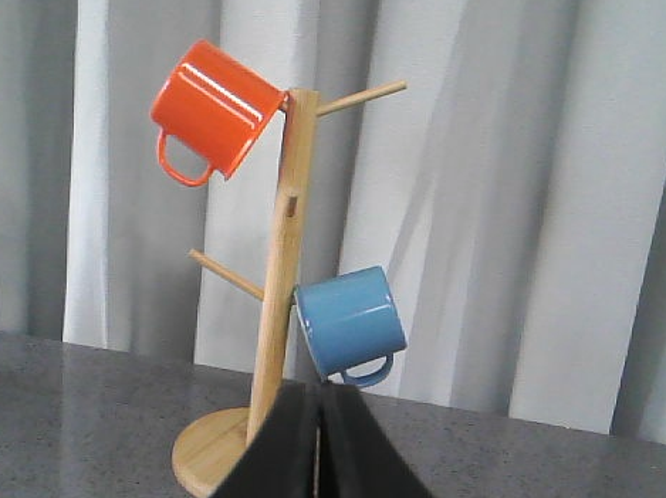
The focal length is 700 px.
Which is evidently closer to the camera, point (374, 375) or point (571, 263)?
point (374, 375)

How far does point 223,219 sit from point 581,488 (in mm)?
393

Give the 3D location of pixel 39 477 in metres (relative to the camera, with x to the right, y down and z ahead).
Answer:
(-0.210, 0.164, 0.495)

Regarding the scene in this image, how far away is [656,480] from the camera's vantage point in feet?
2.01

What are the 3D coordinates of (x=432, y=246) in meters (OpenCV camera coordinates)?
(0.091, -0.003, 0.641)

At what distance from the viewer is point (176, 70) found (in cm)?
45.1

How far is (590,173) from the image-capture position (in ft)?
2.01

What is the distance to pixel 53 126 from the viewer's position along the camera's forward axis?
68.0cm

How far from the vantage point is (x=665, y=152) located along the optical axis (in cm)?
59.0

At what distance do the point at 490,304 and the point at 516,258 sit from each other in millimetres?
50

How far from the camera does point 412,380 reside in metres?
0.69

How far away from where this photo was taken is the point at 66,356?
678 millimetres

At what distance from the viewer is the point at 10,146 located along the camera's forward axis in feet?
2.19

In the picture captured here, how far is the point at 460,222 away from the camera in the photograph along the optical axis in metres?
0.64

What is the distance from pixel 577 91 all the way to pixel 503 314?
0.22m

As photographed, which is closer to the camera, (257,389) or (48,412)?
(257,389)

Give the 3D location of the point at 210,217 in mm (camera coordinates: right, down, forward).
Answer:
(-118, -30, 674)

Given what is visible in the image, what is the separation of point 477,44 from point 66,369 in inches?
18.56

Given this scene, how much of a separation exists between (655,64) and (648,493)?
35.3 centimetres

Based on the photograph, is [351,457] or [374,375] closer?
[351,457]

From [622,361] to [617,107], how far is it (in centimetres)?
23.1

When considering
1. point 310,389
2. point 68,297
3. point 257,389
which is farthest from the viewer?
point 68,297

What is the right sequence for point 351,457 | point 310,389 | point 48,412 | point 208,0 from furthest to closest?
point 208,0, point 48,412, point 310,389, point 351,457
